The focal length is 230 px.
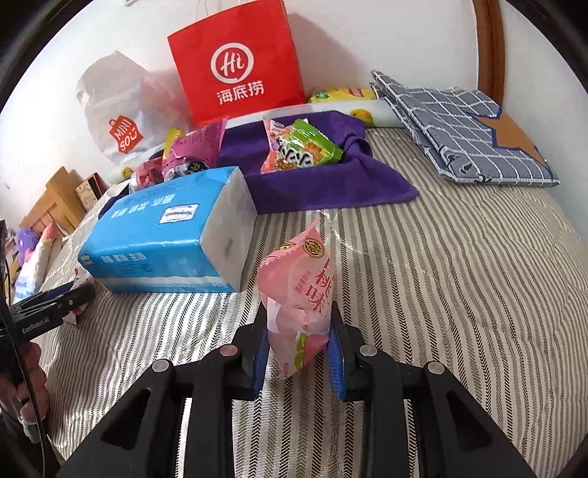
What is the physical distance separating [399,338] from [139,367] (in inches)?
6.78

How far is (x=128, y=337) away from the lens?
0.133 m

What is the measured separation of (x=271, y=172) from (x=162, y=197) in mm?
89

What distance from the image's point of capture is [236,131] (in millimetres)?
329

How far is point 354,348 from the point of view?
0.082 meters

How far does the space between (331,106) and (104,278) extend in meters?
0.385

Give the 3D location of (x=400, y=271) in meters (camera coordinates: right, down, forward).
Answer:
(0.068, 0.014, 0.139)

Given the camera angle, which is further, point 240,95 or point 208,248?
point 240,95

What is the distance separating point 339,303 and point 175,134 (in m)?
0.283

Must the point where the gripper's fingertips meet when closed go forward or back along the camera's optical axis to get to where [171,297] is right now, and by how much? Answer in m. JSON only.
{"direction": "forward", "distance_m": 0.025}

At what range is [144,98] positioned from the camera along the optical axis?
30.2 cm

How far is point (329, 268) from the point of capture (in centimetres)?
10.8

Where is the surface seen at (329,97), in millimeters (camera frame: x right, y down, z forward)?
(58, -284, 351)

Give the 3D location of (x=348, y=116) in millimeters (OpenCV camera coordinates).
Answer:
(76, -200, 291)

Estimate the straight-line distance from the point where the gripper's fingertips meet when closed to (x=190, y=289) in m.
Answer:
0.080

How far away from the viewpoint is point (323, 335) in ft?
0.322

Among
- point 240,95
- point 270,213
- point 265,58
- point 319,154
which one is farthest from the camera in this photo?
point 240,95

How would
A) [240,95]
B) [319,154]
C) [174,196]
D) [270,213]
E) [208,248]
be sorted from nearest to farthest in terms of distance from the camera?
[208,248], [174,196], [319,154], [270,213], [240,95]

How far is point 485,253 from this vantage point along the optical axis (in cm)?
13.2

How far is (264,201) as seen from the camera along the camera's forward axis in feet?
0.634

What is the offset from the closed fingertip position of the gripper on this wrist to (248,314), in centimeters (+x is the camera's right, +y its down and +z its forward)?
(-3.2, 0.4, 0.6)

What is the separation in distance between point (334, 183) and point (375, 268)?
77 mm

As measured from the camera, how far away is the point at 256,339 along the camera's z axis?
88 millimetres

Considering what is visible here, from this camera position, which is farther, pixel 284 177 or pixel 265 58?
pixel 265 58

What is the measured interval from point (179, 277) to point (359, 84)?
510 mm

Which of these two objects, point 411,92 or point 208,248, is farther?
point 411,92

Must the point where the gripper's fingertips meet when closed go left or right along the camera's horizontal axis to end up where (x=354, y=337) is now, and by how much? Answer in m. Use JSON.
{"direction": "right", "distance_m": 0.023}
